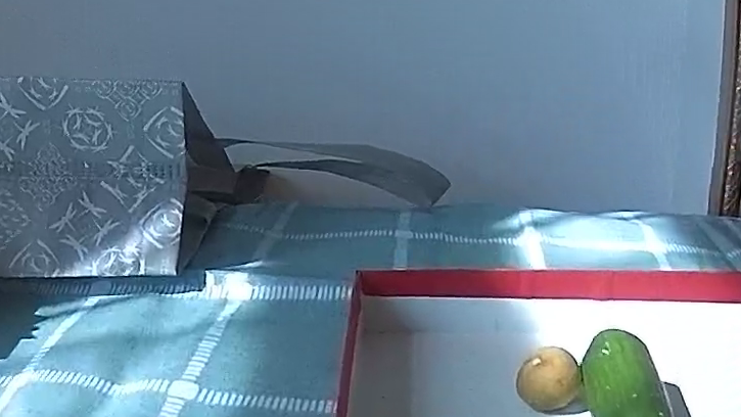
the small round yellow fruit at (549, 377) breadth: 3 cm
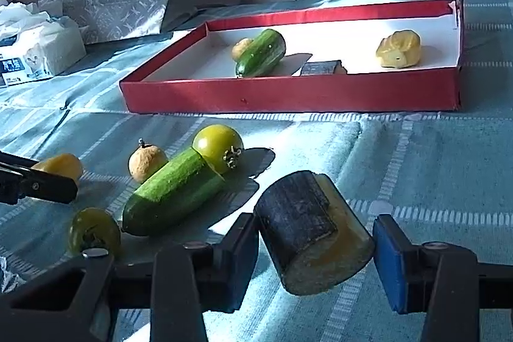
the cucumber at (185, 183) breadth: 3 cm
